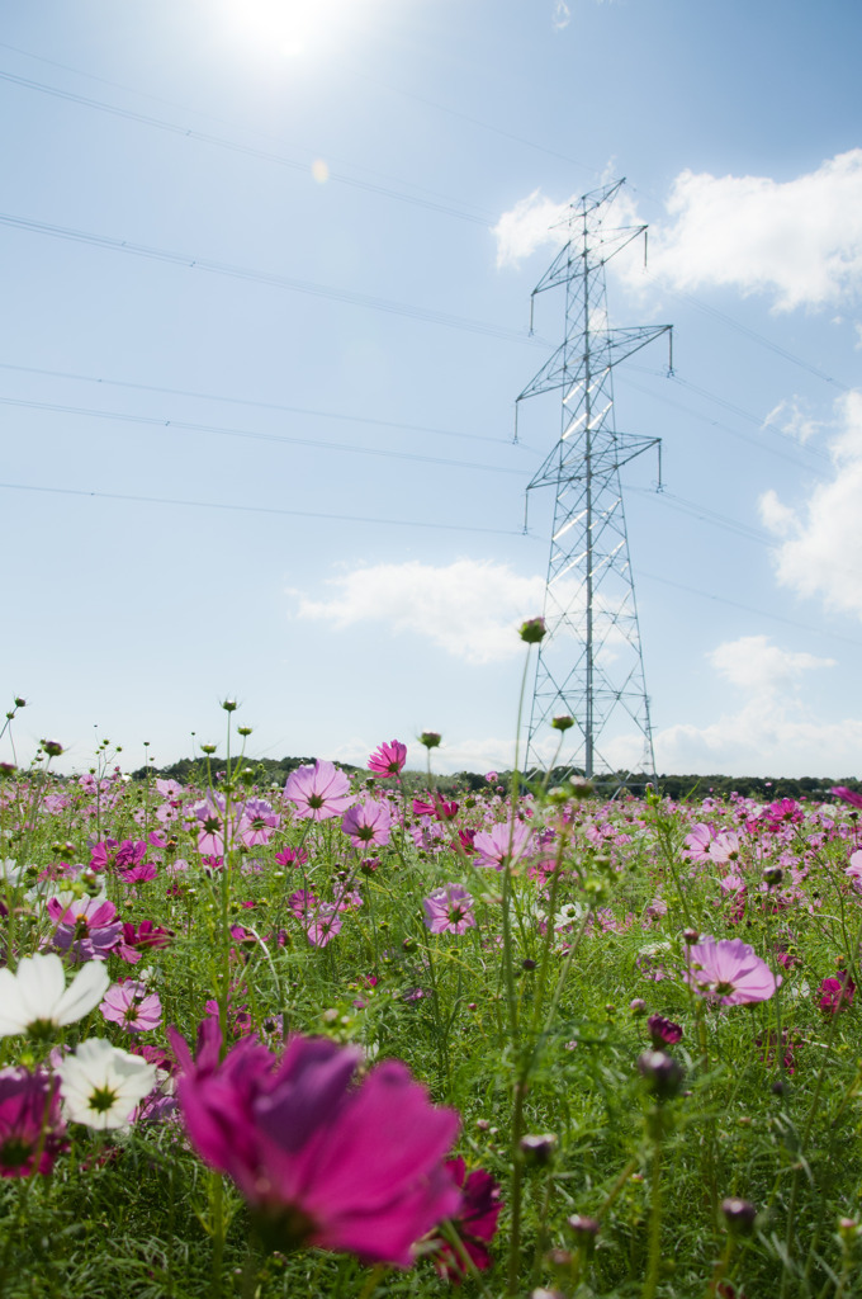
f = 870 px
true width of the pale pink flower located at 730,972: 6.9cm
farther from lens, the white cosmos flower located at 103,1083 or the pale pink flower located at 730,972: The pale pink flower
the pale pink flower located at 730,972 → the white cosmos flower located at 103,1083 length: 44.0cm
